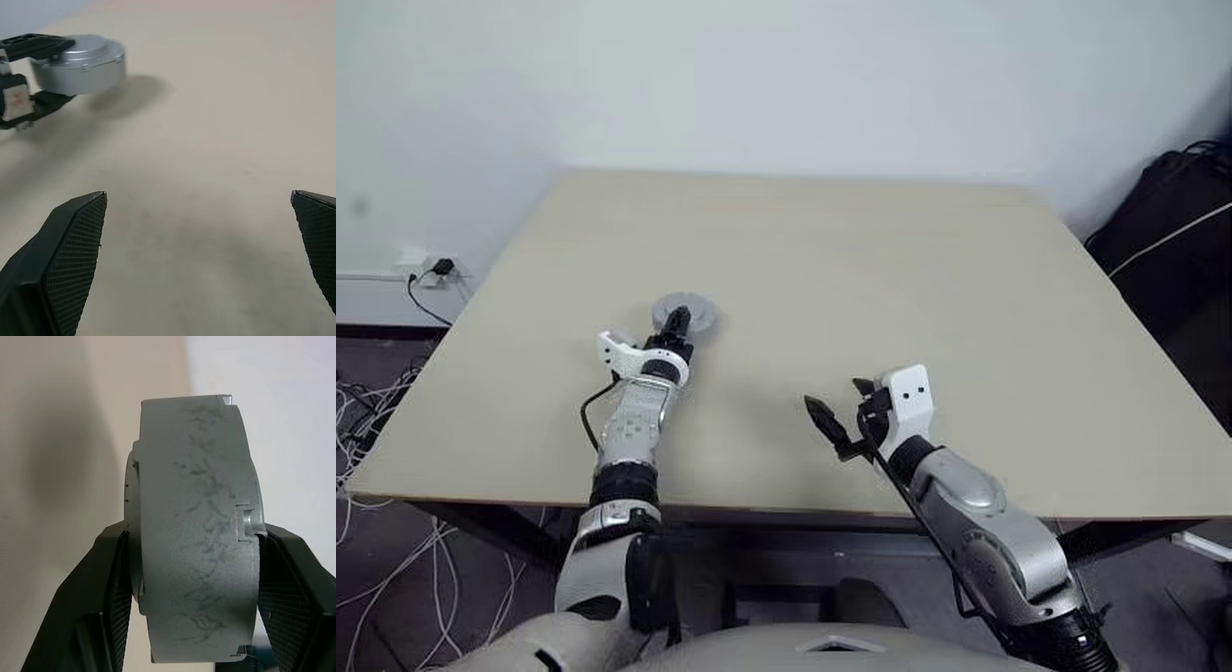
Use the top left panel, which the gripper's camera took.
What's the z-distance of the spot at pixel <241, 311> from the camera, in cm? roughly 14.2 centimetres
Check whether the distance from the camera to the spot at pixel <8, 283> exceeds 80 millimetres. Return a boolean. false
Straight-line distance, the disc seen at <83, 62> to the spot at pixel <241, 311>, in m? roughly 0.246 metres
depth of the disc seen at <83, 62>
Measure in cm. roughly 26.5 centimetres
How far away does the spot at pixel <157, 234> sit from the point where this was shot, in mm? roughly 198 millimetres
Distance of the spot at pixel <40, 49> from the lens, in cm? roughly 24.7 centimetres
